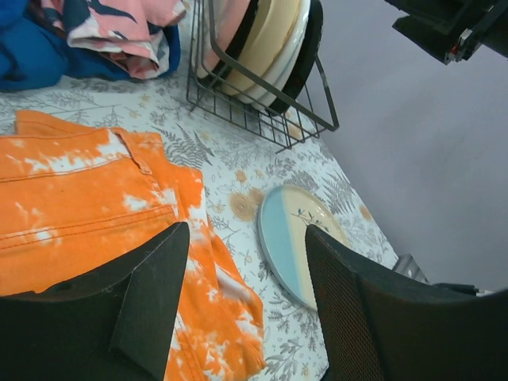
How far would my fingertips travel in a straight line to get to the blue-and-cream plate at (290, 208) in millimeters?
about 355 millimeters
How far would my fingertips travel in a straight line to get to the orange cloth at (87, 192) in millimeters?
about 179 millimeters
